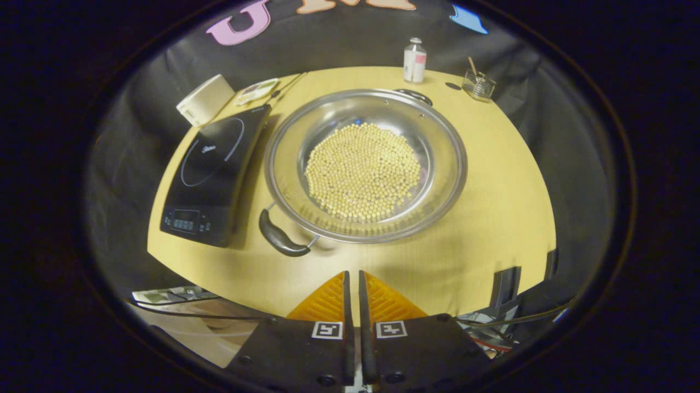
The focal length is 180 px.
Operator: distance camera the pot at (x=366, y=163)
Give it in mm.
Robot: Estimated at 281 millimeters.
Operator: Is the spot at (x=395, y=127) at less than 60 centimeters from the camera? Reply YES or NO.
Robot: YES.
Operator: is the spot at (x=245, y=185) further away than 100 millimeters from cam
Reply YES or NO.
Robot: YES.
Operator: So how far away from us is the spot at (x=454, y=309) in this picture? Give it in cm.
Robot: Somewhere near 17.9 centimeters.
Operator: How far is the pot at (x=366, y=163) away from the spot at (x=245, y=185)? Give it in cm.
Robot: Estimated: 23.8 centimeters.
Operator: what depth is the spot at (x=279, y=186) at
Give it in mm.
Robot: Maybe 222 millimeters.
